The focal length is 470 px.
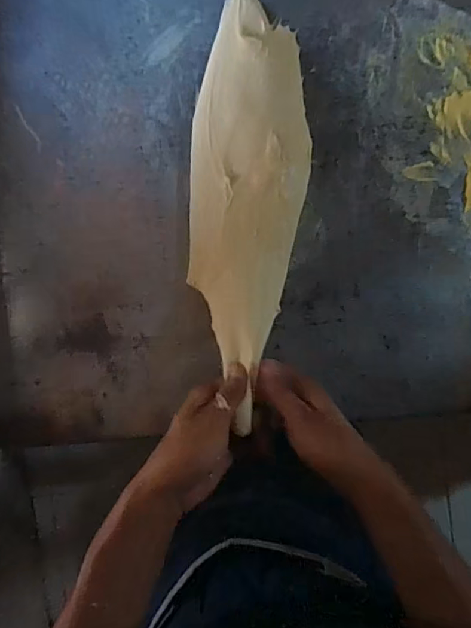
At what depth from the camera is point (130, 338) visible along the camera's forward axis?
511 millimetres

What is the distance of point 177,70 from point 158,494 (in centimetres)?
40.8

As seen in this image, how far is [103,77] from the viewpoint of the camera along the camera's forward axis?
49.2cm

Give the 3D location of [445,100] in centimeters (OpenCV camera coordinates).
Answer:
(21.6, -21.9, 47.4)

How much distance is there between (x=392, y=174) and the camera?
1.574 ft

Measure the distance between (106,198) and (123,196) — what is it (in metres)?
0.017

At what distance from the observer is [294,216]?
479 mm

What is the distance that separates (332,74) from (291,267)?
203 mm

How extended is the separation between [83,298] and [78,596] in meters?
0.278

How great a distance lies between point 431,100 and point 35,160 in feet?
1.353

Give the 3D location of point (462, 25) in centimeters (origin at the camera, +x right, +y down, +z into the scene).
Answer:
(23.3, -29.5, 47.3)

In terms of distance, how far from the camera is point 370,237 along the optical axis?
0.485 metres

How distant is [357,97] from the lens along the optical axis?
18.99 inches

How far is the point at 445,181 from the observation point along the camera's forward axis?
47.7 cm

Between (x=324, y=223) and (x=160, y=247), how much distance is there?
0.175 metres

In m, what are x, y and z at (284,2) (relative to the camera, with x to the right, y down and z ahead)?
(0.051, -0.322, 0.486)

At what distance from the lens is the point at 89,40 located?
49.1cm

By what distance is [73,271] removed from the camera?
0.504 m
